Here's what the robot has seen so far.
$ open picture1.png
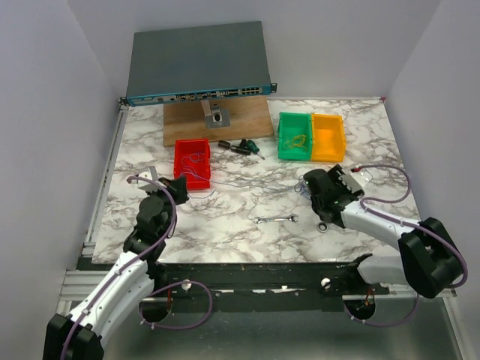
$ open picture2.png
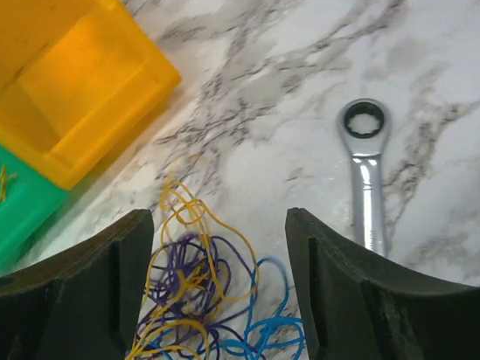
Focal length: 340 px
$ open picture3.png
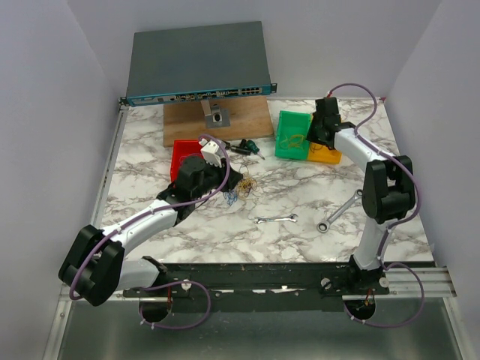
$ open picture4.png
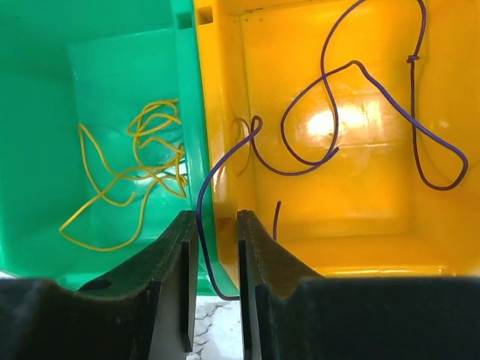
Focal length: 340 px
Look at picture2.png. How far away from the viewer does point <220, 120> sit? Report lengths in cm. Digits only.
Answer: 26.1
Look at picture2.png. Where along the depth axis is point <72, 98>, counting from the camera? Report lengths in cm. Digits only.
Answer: 30.5
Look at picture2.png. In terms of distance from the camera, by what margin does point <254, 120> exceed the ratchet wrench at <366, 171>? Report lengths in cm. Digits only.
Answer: 3.9
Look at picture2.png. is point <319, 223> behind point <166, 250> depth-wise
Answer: no
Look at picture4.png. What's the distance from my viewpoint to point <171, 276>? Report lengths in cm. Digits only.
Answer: 8.3
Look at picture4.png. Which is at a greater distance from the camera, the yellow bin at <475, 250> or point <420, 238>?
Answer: point <420, 238>
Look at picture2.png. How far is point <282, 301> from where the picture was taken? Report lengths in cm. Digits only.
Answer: 21.1
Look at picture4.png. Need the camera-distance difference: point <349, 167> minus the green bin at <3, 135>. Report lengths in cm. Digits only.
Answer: 3.3
